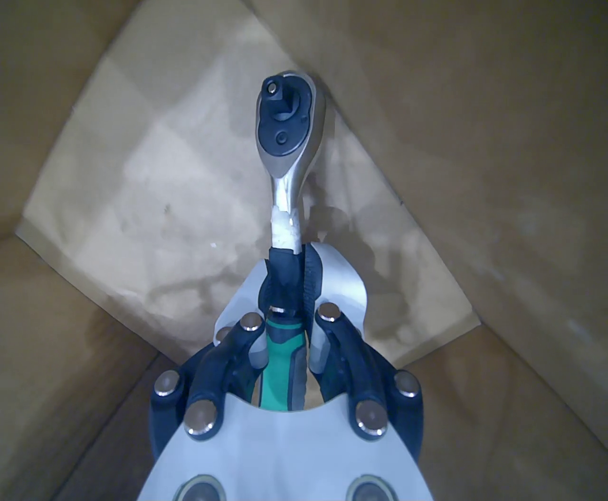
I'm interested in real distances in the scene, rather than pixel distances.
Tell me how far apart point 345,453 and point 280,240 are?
0.078 meters

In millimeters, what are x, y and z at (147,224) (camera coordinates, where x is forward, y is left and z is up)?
(151, 100, 19)

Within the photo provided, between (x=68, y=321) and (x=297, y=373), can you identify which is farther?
(x=68, y=321)

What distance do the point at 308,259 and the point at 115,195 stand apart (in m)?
0.132

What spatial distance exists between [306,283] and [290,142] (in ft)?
0.207

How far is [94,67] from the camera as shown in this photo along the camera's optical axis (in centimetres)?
11.7

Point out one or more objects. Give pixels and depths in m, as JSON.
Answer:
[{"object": "ratchet wrench", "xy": [289, 134], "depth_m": 0.087}]

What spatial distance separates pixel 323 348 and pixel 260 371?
26 millimetres

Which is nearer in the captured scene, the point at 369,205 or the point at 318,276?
the point at 318,276

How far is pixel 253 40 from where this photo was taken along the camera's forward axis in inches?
4.27

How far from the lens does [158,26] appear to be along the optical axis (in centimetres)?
10.7

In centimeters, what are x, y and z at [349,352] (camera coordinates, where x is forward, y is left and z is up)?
(7.2, -1.6, -3.1)

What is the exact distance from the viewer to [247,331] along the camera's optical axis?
0.081m

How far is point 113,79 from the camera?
0.118 m

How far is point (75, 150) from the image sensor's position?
0.133 meters

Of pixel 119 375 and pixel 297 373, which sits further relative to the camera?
pixel 119 375

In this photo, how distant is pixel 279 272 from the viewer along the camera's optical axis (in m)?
0.111

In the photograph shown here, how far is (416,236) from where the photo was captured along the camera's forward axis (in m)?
0.150
